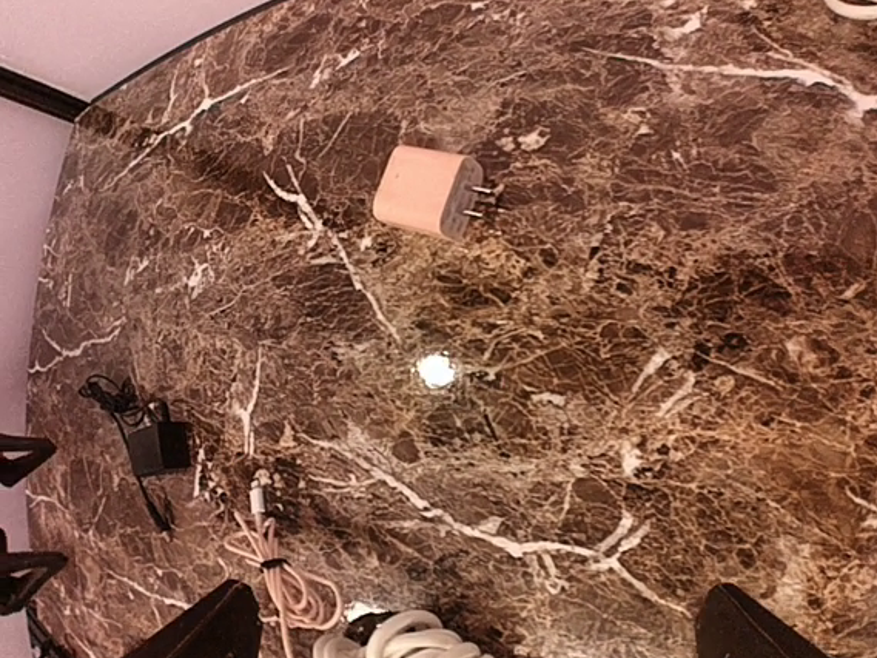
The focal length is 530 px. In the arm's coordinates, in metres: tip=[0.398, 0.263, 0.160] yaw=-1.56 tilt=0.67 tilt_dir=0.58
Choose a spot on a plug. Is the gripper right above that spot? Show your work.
Plug: pixel (429, 190)
Going straight down, the gripper lands at: (610, 500)
Offset right in the image ≈ -0.077 m
Offset up in the image ≈ 0.146 m
Image right, in the arm's axes = (cos(yaw), sin(yaw)) = (cos(-1.56), sin(-1.56)) = (0.011, -1.000)
Image up, in the arm's axes = (-sin(yaw), cos(yaw)) = (1.000, 0.011)
Move = offset right × image right + offset up × image up = -0.077 × (0.011, -1.000) + 0.146 × (1.000, 0.011) = (0.145, 0.079) m
New position = tip + move = (0.398, 0.263) + (0.145, 0.079) = (0.543, 0.342) m
Distance to move = √(0.145² + 0.079²) = 0.165 m
Lined up (within 0.02 m)? 0.165 ≥ 0.02, so no
